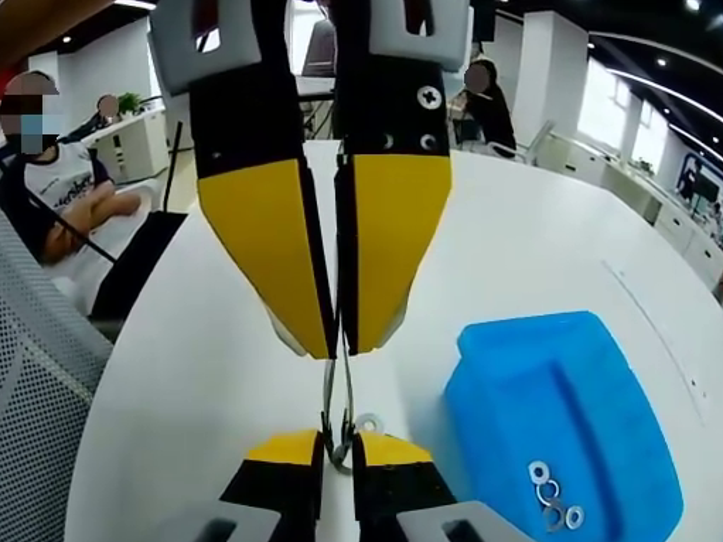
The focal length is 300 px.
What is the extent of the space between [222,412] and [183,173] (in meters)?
3.263

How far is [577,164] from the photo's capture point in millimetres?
2580

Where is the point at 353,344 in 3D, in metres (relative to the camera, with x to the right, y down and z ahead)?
(-0.002, 0.018, 0.073)

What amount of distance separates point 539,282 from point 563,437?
17.6cm

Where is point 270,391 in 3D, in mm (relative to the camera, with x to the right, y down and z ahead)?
(-54, 72, 163)

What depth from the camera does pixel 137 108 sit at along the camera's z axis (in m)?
2.492

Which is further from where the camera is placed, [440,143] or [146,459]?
[146,459]

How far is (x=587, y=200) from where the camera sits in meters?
0.582

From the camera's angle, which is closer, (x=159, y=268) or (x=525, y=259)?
(x=159, y=268)

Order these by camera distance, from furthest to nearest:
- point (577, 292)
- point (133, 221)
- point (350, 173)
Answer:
point (133, 221)
point (577, 292)
point (350, 173)

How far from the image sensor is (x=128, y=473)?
10.0cm

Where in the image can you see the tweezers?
(347, 388)

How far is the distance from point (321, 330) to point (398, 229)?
29mm

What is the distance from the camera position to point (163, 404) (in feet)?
0.466

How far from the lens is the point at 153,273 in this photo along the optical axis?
0.238m

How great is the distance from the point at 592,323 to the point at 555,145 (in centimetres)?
389.7

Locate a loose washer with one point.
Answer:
[368,423]

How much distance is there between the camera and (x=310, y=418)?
15.2 cm

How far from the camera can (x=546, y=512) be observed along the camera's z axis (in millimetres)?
102
